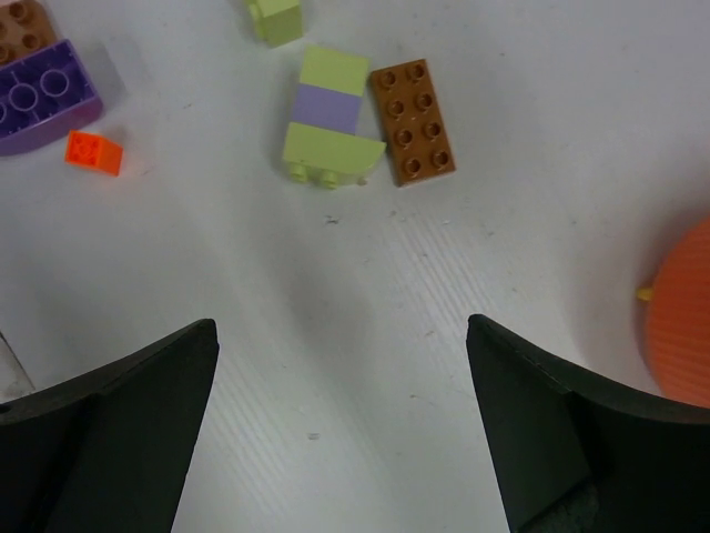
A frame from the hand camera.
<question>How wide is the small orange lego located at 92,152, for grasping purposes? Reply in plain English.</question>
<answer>Roughly 0.017 m.</answer>
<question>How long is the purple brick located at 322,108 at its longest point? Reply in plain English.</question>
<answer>I'd guess 0.031 m.</answer>
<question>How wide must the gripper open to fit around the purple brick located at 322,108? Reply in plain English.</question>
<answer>Approximately 0.018 m.</answer>
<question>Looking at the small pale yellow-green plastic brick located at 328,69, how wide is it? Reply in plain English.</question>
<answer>I'd estimate 0.019 m.</answer>
